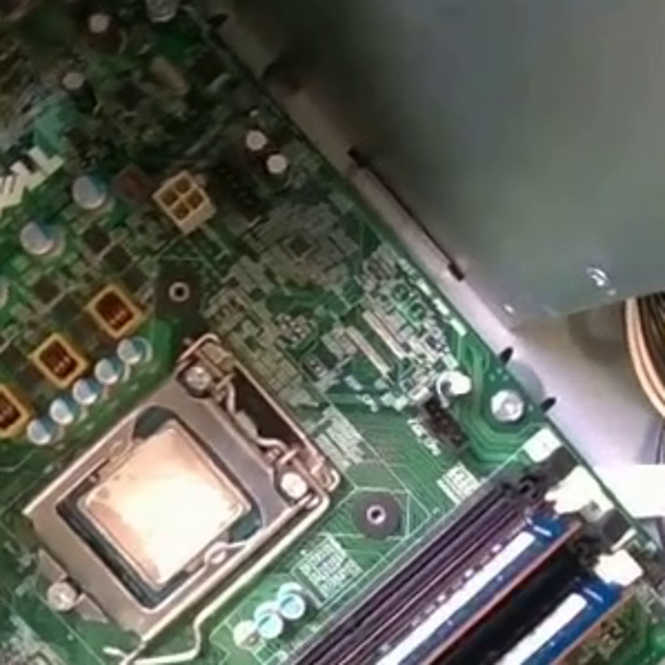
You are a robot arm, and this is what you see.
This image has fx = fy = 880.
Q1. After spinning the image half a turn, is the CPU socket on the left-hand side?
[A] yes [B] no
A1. [B]

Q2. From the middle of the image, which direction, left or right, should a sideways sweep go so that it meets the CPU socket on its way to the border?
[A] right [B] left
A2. [B]

